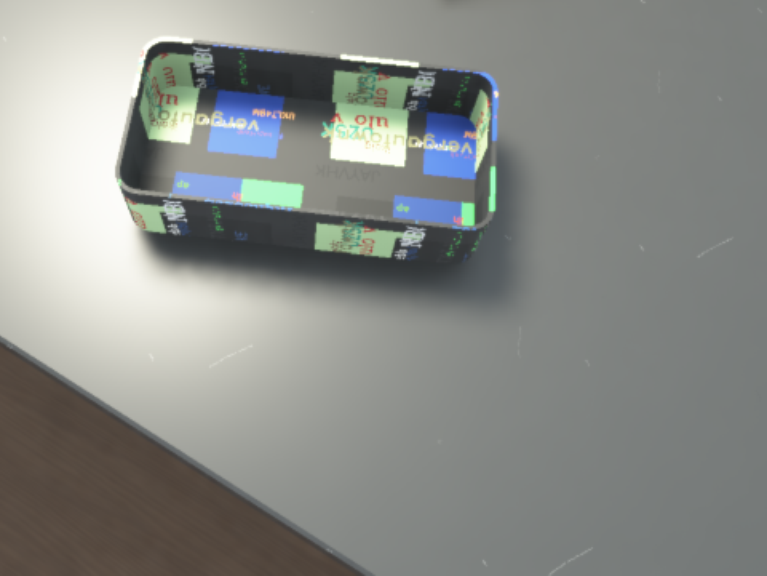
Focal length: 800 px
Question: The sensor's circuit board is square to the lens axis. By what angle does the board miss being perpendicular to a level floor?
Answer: roughly 67°

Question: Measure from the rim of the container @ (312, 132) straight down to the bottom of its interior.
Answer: roughly 1.4 inches

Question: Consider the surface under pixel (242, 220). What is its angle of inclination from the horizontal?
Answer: roughly 90°

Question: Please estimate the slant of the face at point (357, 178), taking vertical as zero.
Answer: roughly 90°

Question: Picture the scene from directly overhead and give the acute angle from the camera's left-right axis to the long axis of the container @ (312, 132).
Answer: roughly 4°

